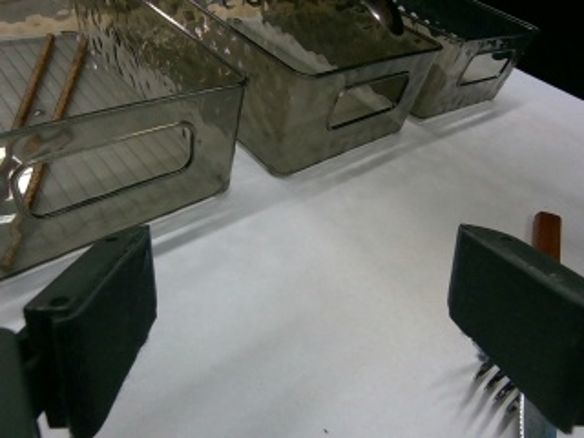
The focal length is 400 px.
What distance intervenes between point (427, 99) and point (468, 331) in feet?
1.023

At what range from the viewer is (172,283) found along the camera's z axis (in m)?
0.197

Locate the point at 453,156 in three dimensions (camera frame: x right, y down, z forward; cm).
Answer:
(13.9, -5.5, 35.0)

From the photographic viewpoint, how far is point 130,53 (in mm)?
293

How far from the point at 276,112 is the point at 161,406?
0.571ft

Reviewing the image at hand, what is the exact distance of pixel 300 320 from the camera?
7.82 inches

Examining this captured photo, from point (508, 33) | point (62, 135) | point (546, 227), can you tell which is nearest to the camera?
point (62, 135)

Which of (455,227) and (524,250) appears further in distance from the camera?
(455,227)

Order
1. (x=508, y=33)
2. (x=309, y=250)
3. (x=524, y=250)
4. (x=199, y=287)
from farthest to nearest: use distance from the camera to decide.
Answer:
(x=508, y=33) → (x=309, y=250) → (x=199, y=287) → (x=524, y=250)

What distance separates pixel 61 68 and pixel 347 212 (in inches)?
10.22

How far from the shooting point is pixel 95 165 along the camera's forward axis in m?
0.241

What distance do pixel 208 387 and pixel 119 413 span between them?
1.41 inches

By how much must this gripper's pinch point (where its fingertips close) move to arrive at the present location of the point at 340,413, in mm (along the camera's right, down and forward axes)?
(16, 77, 57)

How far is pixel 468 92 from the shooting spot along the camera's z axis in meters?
0.399

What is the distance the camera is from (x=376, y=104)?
1.101 feet

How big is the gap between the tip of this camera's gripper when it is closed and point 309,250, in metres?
0.121

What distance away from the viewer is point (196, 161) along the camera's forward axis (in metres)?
0.214

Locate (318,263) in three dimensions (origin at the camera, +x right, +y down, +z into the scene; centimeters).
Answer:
(1.5, 2.6, 22.8)

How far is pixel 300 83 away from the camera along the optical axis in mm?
224

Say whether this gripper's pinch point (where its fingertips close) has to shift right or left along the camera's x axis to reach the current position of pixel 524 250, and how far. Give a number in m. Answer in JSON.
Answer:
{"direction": "right", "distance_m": 0.044}

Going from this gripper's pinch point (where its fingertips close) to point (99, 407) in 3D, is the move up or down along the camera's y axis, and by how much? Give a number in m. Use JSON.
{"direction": "down", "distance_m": 0.026}

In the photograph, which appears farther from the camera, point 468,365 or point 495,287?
point 468,365

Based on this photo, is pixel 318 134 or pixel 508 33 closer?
pixel 318 134

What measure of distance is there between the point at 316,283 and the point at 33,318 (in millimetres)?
168

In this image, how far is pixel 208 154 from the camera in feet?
0.712

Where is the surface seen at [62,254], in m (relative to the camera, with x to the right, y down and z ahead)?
(-0.114, 0.018, 0.189)

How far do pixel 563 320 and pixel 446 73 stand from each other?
0.323 meters
